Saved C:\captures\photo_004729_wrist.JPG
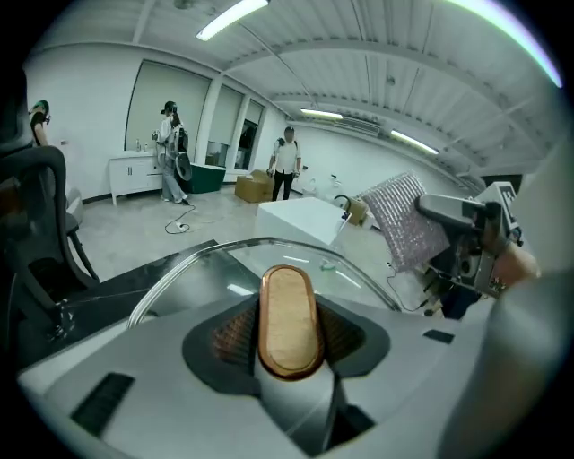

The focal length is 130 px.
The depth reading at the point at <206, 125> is 2.35 metres.
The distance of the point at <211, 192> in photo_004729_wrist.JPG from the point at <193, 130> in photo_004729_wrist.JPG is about 1.51 metres.
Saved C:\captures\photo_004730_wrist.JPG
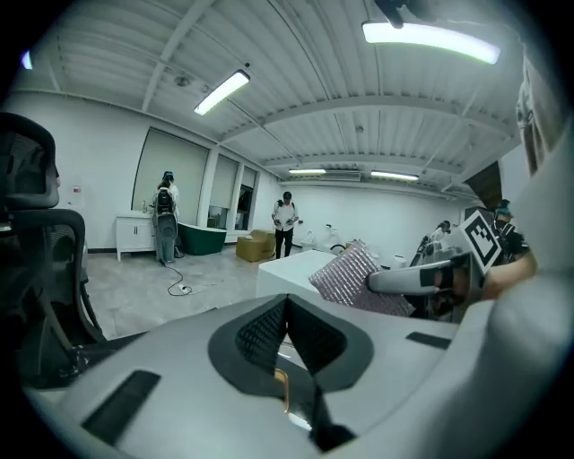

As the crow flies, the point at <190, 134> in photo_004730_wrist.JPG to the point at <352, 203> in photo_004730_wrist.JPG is 4.98 metres.
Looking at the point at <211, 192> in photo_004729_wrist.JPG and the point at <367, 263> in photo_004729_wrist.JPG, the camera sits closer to the point at <367, 263> in photo_004729_wrist.JPG.
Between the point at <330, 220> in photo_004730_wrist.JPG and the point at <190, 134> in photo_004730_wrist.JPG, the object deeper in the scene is the point at <330, 220> in photo_004730_wrist.JPG.
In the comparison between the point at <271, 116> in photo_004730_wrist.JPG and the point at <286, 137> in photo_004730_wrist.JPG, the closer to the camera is the point at <271, 116> in photo_004730_wrist.JPG.
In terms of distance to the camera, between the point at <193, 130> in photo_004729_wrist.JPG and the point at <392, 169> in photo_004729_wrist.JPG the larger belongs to the point at <392, 169> in photo_004729_wrist.JPG.
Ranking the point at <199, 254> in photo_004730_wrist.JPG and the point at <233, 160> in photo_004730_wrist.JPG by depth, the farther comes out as the point at <233, 160> in photo_004730_wrist.JPG.
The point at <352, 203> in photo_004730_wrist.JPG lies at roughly 4.23 metres from the camera.
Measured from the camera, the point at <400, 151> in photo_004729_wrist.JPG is 2.86 metres away.
